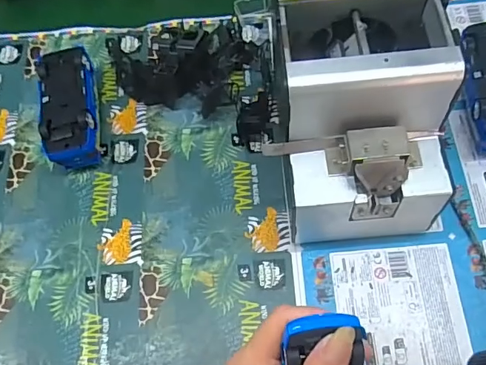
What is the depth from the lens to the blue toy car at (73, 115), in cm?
44.4
